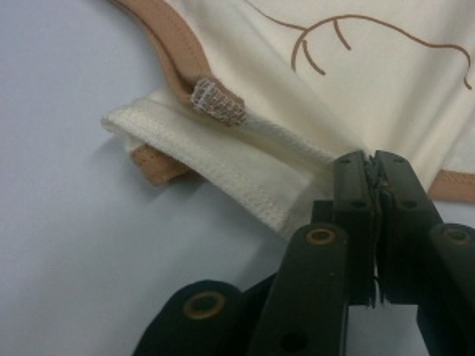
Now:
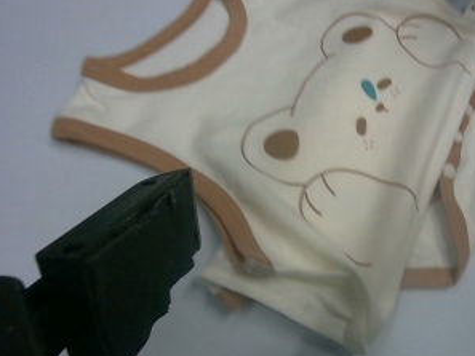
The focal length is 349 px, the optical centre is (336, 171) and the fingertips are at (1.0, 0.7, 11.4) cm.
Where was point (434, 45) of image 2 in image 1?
out of view
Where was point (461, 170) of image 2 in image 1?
out of view
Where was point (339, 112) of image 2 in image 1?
out of view
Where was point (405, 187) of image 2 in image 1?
[459, 48]
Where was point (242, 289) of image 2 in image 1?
[175, 150]
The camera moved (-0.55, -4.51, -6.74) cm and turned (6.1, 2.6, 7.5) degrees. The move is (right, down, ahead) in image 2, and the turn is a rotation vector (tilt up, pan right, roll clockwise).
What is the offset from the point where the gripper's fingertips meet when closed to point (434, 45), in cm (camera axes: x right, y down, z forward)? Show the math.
Same point in image 1: out of view, so can't triangulate
Depth ~ 27.4 cm
Right of the camera ~ 7.8 cm
Down from the camera ~ -10.0 cm
From the fingertips = (right, down, depth) - fingertips = (7.8, -10.0, 27.4) - (1.0, 0.7, 11.4) = (6.8, -10.7, 16.0) cm
Between the fingers? no
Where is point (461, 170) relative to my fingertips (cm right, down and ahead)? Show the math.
Same point in image 1: out of view, so can't triangulate
Depth ~ 22.0 cm
Right of the camera = (x - centre x) * depth / focal length = (461 - 336) * 22.0 / 349 = 7.9 cm
Down from the camera = (y - centre y) * depth / focal length = (170 - 171) * 22.0 / 349 = -0.1 cm
From the fingertips = (right, down, depth) - fingertips = (7.9, -0.1, 22.0) - (1.0, 0.7, 11.4) = (6.9, -0.8, 10.6) cm
Between the fingers? no
